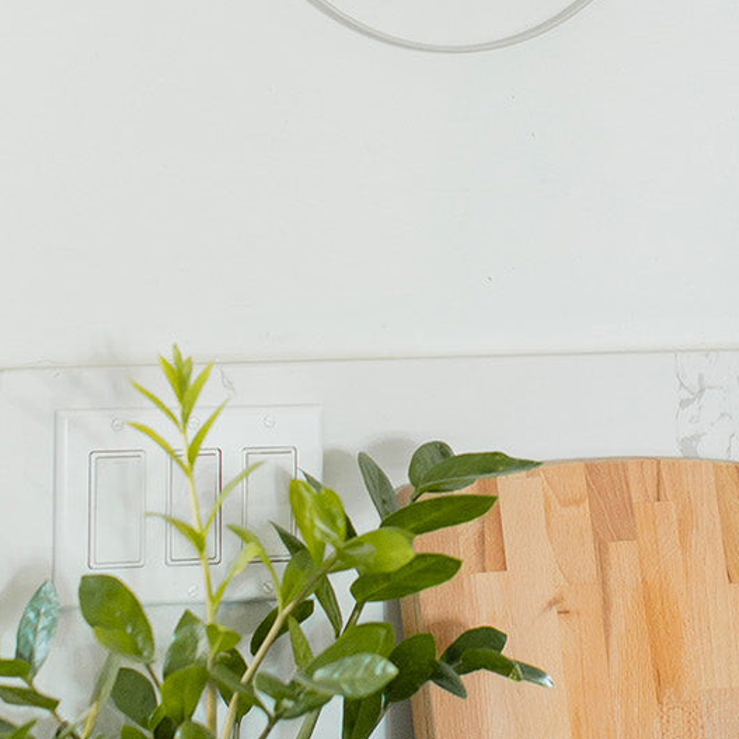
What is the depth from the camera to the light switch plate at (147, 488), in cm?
141.0
